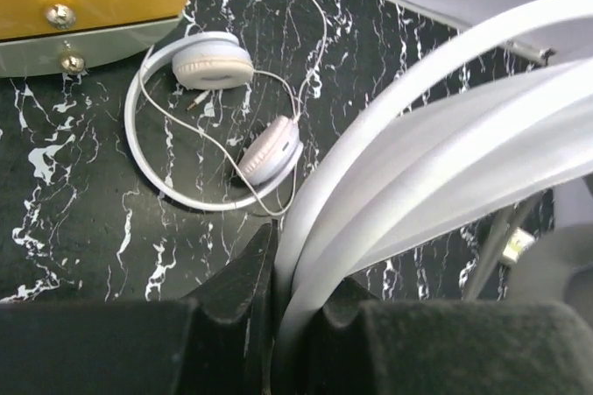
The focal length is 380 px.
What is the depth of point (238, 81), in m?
0.468
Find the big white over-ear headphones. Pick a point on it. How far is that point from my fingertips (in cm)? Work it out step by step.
Where the fingertips would meet: at (287, 233), depth: about 14.9 cm
Big white over-ear headphones: at (211, 62), depth: about 42.1 cm
Forward = object depth - fingertip depth = 42.1 - 14.9 = 27.2 cm
Right of the fingertips: about -8.9 cm
Down from the fingertips: about -15.8 cm
Total distance = sqrt(forward^2 + right^2 + down^2) = sqrt(27.2^2 + (-8.9)^2 + (-15.8)^2) = 32.7 cm
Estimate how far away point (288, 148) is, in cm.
42.2
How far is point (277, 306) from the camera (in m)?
0.096
